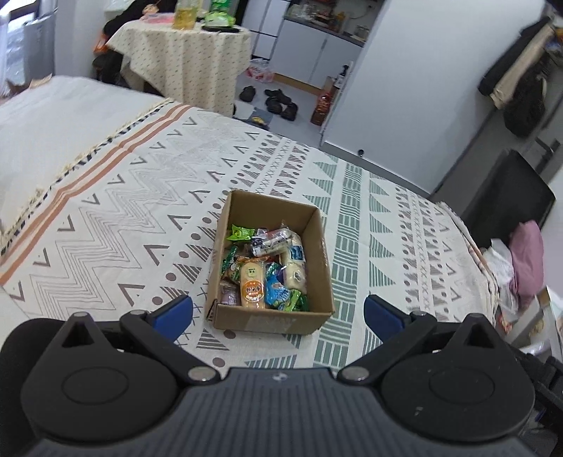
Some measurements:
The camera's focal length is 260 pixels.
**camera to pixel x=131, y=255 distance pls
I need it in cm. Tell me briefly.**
Along the camera's viewing axis, pixel x=131, y=255 is 38.1 centimeters out.

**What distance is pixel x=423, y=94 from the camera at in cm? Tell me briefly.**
The scene depth at pixel x=423, y=94 is 125.9 centimeters.

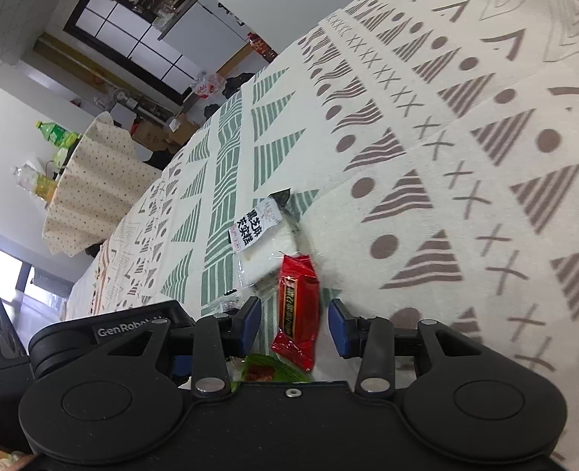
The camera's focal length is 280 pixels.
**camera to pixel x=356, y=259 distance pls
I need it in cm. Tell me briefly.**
Along the camera's viewing axis, pixel x=356, y=259 is 16.4 centimeters out.

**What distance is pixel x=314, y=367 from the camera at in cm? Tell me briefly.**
The scene depth at pixel x=314, y=367 is 15.0 centimeters.

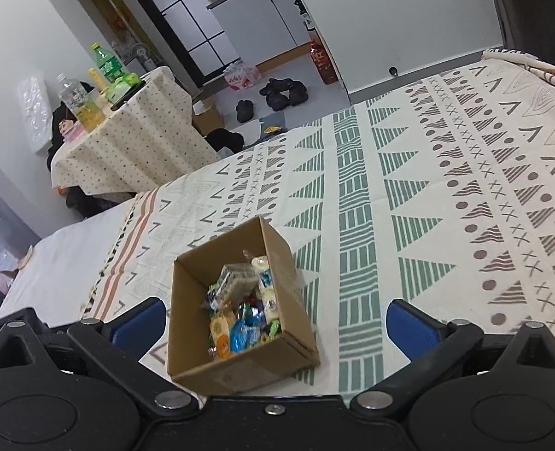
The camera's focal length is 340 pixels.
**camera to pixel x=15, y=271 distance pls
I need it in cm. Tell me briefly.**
Along the camera's viewing axis, pixel x=15, y=271 is 211.4 centimeters out.

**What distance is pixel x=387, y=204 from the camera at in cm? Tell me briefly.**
The scene depth at pixel x=387, y=204 is 49.9 centimeters.

